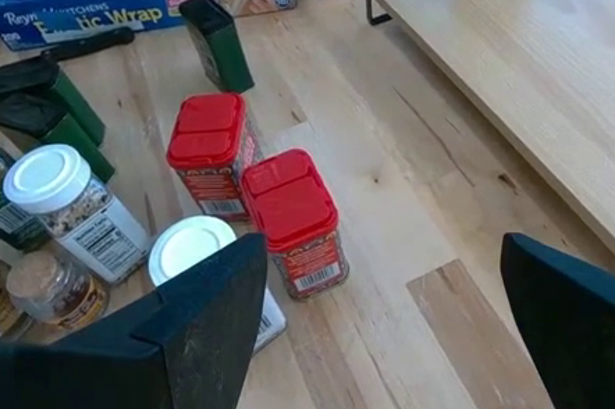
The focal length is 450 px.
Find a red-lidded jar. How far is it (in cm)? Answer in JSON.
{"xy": [287, 195], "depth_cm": 26.8}
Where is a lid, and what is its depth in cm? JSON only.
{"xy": [49, 177], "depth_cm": 26.2}
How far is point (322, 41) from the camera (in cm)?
48.6
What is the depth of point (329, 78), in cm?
45.0
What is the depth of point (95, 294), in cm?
30.9
